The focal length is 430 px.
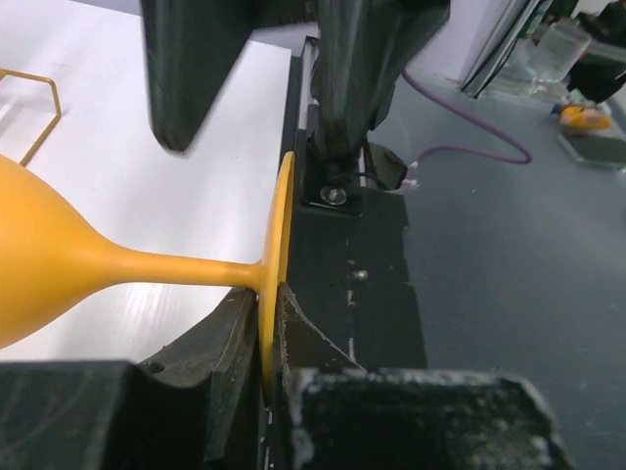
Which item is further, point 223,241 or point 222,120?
point 222,120

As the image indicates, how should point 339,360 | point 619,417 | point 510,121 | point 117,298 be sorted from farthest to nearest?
point 510,121, point 619,417, point 117,298, point 339,360

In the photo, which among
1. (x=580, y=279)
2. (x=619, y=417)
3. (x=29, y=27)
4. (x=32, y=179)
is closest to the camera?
(x=32, y=179)

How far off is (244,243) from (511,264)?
0.301m

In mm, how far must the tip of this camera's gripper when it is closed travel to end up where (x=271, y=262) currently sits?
32

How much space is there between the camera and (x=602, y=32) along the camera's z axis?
3.879 feet

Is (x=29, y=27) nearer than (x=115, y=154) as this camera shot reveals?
No

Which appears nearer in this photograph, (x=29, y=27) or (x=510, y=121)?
(x=29, y=27)

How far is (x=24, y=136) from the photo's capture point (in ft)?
1.418

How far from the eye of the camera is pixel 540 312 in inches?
17.93

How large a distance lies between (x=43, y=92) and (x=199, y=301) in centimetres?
34.5

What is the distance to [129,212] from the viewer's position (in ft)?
1.324

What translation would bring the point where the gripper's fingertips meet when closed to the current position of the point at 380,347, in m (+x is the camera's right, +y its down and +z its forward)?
(0.075, 0.080, 0.229)

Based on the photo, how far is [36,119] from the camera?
452mm

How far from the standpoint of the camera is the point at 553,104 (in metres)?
0.788

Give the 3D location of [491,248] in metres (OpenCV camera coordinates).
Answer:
(0.204, 0.015, 0.502)

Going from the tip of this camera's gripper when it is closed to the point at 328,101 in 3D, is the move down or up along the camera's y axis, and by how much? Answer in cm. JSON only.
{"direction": "up", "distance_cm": 5.2}

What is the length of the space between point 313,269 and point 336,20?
0.321 meters

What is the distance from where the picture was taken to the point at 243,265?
0.417 feet

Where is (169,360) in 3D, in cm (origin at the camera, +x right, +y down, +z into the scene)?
(-2.7, 2.4, 7.7)

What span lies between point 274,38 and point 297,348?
727mm

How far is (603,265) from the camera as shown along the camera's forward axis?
53.3 cm

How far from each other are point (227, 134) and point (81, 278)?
1.393 ft

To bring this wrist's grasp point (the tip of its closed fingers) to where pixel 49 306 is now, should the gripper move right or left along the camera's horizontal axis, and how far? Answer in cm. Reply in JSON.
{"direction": "left", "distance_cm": 6.0}

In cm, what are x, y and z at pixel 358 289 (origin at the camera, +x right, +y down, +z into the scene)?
(4.3, 5.2, 41.3)

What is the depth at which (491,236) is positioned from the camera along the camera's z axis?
1.692ft

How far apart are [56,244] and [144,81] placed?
50.2 cm
